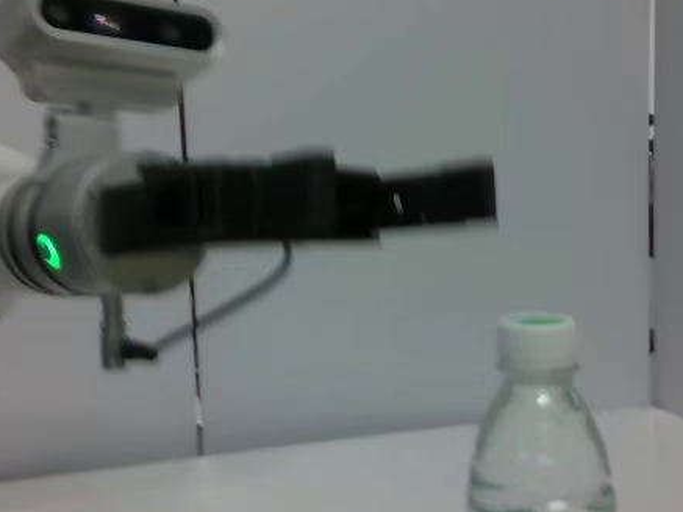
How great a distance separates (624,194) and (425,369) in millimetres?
230

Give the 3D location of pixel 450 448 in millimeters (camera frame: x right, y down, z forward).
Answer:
(88, 155, 763)

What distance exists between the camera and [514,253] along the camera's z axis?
31.69 inches

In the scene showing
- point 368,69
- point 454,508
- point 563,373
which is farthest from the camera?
point 368,69

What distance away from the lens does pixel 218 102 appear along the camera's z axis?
0.742 m

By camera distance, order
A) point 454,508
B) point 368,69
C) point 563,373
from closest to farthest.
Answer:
point 563,373 < point 454,508 < point 368,69

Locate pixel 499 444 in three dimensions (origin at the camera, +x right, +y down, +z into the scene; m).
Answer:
(0.063, 0.075, 0.377)

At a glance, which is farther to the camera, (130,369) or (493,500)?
(130,369)

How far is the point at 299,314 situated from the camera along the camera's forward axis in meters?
0.782

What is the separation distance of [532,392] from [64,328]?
0.475m

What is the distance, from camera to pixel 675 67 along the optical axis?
2.518ft

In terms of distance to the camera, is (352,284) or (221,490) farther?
(352,284)

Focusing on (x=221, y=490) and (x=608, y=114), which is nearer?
(x=221, y=490)

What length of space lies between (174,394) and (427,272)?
9.02 inches

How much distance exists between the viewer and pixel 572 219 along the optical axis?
2.655ft

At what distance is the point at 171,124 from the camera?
2.430ft

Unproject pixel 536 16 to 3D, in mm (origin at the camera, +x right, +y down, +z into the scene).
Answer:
(162, -199, 775)

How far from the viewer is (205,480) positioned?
28.23 inches

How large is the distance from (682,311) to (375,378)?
10.41 inches

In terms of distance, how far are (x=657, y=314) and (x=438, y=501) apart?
0.296 metres

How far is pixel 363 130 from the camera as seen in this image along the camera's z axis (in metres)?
0.765

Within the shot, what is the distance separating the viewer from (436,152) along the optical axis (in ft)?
2.555

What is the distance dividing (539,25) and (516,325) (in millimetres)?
474
